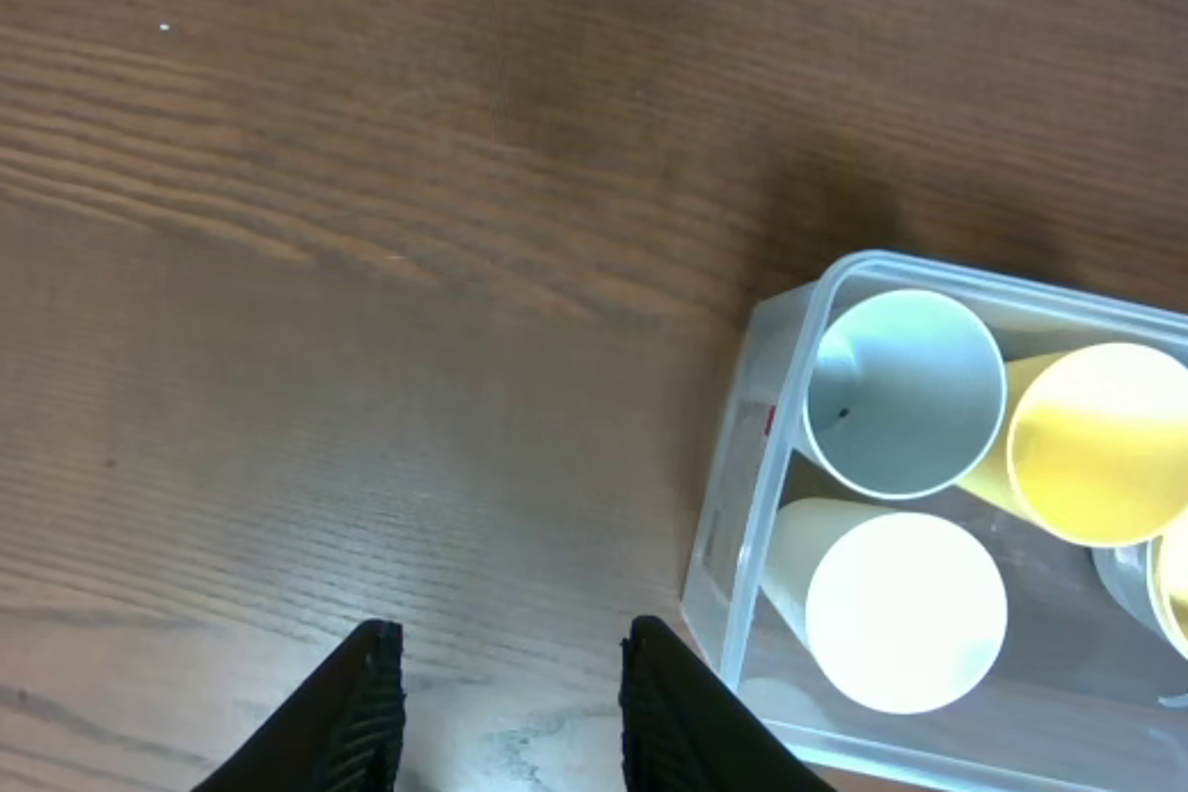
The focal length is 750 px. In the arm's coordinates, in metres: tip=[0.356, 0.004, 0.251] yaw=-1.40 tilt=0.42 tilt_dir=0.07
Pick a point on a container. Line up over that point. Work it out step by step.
Container: pixel (1072, 731)
Spot straight below the gripper: (467, 443)
Offset right in the image ~ 0.311 m
Offset up in the image ~ -0.146 m
Image right, in the arm's axes = (cos(yaw), sin(yaw)) = (cos(-1.40), sin(-1.40)) = (0.170, -0.985)
Image up, in the arm's axes = (-sin(yaw), cos(yaw)) = (0.985, 0.170)
Move = offset right * image right + offset up * image up = 0.311 * (0.170, -0.985) + (-0.146) * (0.985, 0.170) = (-0.091, -0.331) m
Goal = tip + move = (0.356, 0.004) + (-0.091, -0.331) = (0.265, -0.327) m
Length of the move = sqrt((-0.091)**2 + (-0.331)**2) = 0.343 m
Lined up before the move (within 0.02 m)? 0.343 >= 0.02, so no
